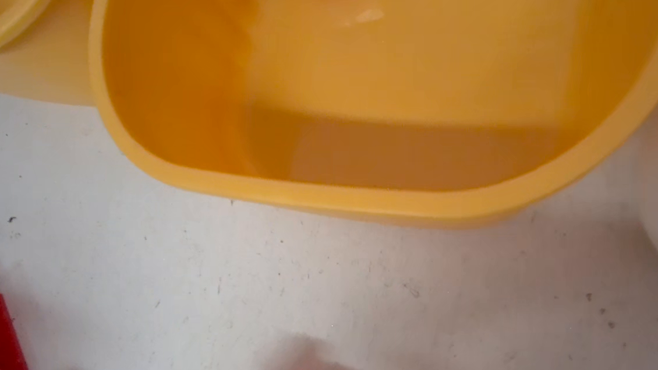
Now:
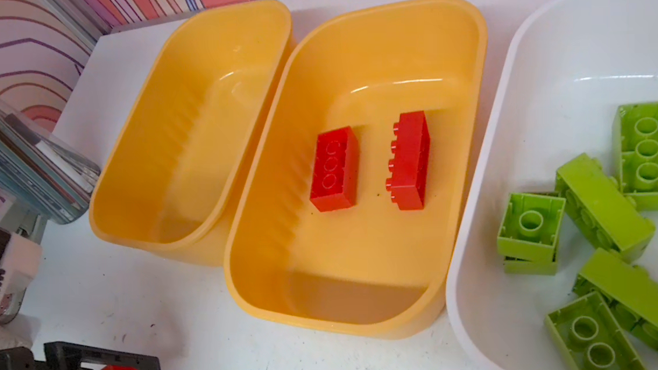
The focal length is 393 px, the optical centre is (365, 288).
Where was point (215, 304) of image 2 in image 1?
[113, 178]
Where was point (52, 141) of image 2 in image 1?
out of view
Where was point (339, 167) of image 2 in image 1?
out of view
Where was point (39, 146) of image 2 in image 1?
out of view
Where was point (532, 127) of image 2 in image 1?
out of view
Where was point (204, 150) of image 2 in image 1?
out of view
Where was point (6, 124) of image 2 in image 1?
out of view
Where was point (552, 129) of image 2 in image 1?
out of view
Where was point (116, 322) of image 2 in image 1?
out of view
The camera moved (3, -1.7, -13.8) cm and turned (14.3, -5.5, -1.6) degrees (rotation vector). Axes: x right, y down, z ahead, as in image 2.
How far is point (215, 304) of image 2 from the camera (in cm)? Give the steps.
In image 1: (113, 178)
Lens distortion: small
Without the rotation = (113, 178) rotated by (-14.3, 5.5, 1.6) degrees = (173, 276)
Parallax in x = 173 - 215 = -42 px
Pixels from centre = 173 - 365 = -192 px
Depth = (focal length * move right - pixels from centre * move ahead) / parallax = (393 * 3 - (-192) * (-13.8)) / (-42) = (1179 - 2649.6) / (-42) = -1470.6 / (-42) = 35.0 cm
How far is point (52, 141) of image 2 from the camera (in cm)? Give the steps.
In image 1: out of view, so can't triangulate
Estimated depth: about 44.7 cm
